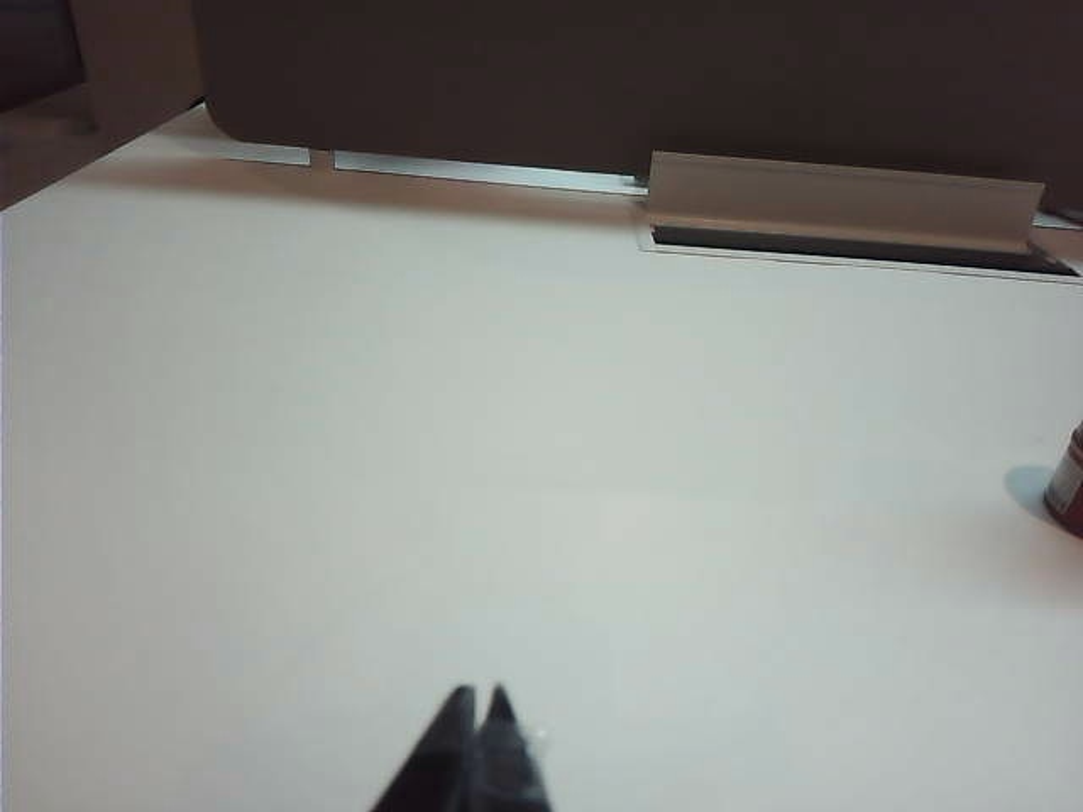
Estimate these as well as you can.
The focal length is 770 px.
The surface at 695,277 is 0 mm above the table.
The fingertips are 145 mm off the table.
